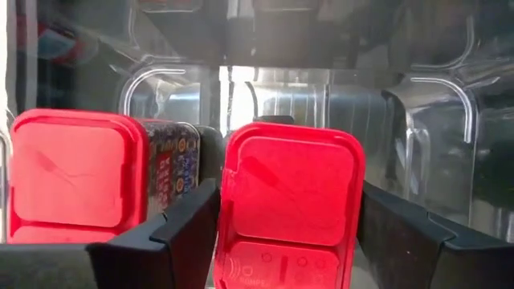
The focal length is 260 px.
* **fingertip-to-red-topped container at (291,204) distance:** 2.5 centimetres
